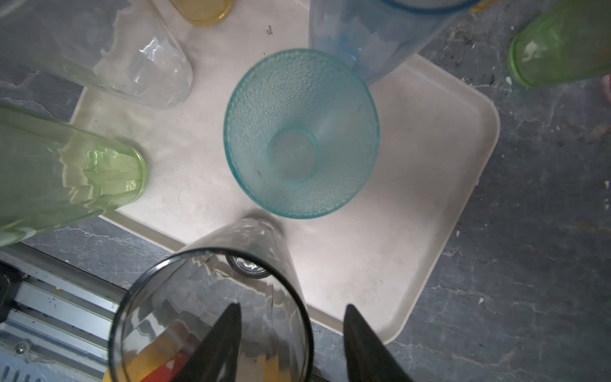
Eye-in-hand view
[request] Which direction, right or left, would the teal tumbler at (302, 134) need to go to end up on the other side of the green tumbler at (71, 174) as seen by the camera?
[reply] Left
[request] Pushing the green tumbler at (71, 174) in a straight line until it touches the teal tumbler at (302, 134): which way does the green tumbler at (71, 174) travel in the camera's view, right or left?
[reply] Right
